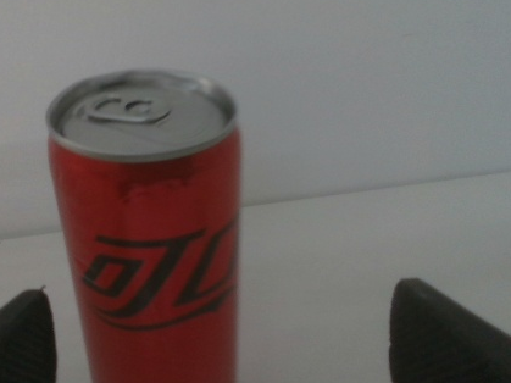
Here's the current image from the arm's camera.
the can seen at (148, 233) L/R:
Left
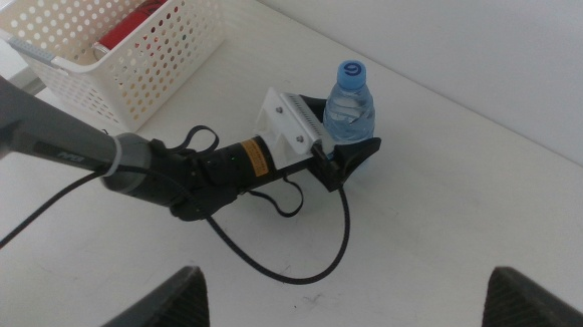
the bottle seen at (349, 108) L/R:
Right
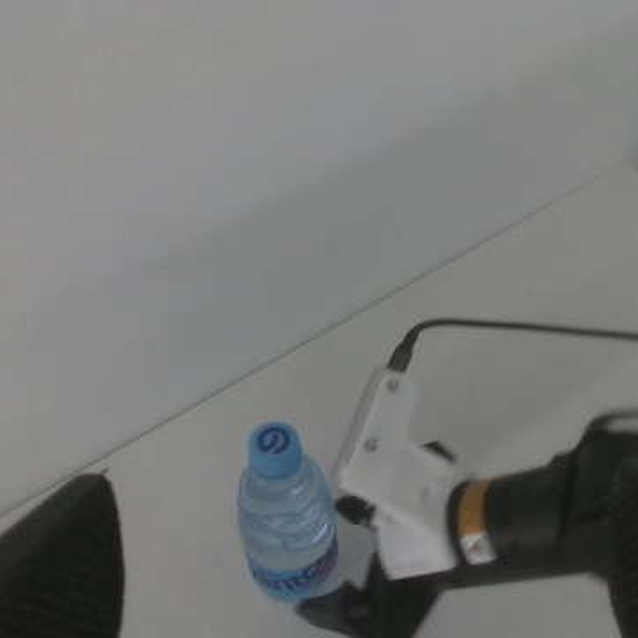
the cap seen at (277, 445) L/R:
Left
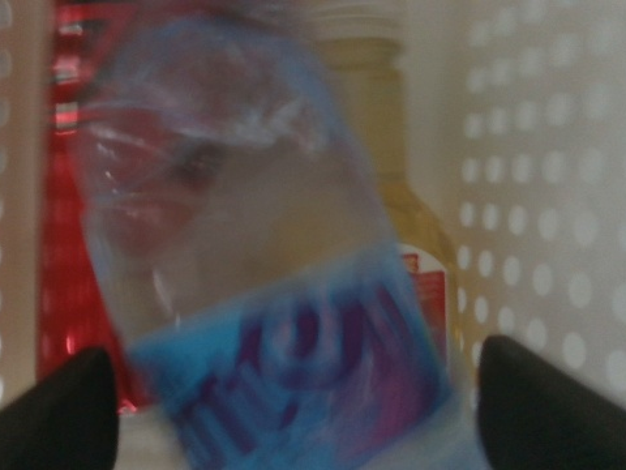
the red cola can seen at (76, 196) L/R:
Left
